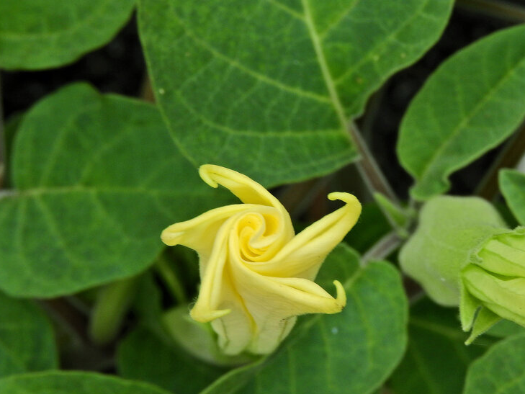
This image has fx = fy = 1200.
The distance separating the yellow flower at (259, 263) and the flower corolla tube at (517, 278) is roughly six centimetres.
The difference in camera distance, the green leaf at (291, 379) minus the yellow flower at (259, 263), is seven centimetres.
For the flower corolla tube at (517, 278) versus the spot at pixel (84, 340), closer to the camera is the flower corolla tube at (517, 278).
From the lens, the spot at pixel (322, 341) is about thirty-six centimetres away.
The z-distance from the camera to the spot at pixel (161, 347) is forty-six centimetres.
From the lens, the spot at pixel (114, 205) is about forty-one centimetres away.
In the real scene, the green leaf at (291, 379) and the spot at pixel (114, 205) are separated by ten centimetres, point to point.
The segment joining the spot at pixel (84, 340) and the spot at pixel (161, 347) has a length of four centimetres.
